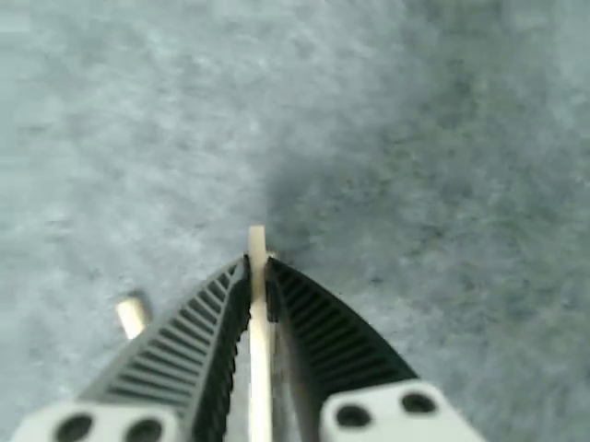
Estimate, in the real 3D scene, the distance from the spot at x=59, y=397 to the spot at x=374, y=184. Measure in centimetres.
Around 14.5 centimetres.
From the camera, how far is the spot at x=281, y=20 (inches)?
Around 5.1 inches.
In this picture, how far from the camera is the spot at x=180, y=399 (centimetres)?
Around 8.0 centimetres.
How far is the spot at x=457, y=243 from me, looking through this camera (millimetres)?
Around 139 millimetres.
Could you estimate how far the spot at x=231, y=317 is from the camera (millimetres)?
Around 107 millimetres.
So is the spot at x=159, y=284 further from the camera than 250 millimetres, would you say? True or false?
False.
